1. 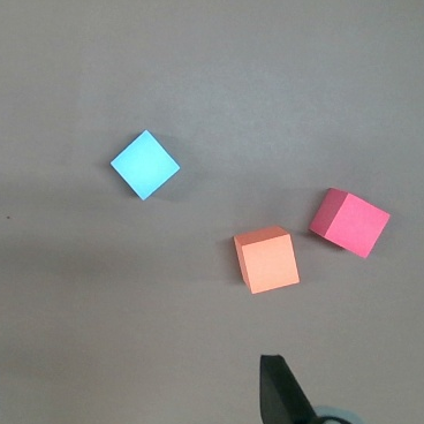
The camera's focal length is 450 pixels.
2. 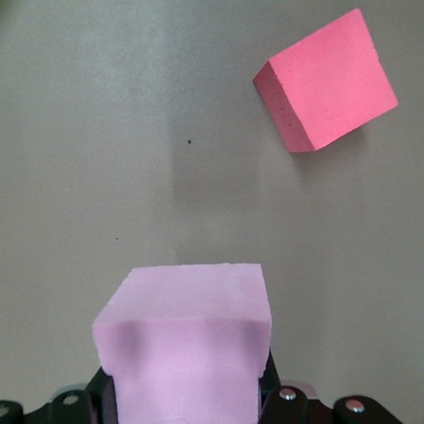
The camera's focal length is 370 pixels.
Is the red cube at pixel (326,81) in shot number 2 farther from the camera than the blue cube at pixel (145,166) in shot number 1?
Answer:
nope
